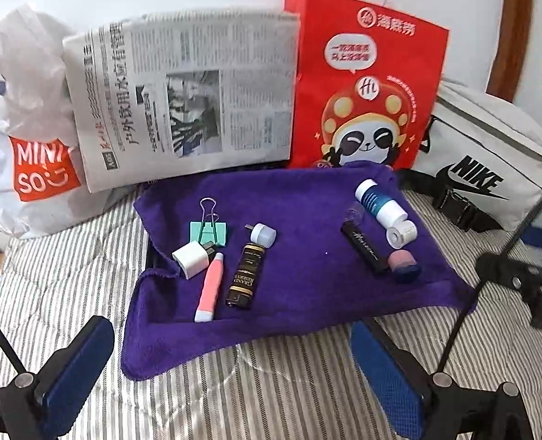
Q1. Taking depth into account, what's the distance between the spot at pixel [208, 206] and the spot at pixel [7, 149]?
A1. About 27.2 cm, straight-line.

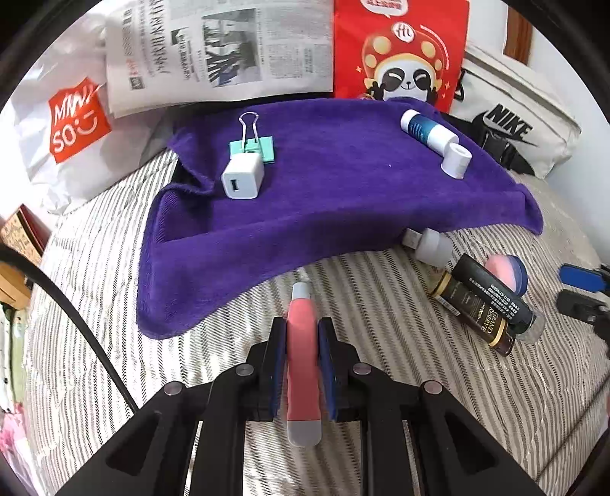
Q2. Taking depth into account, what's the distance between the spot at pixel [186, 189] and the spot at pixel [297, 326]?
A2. About 12.1 cm, straight-line.

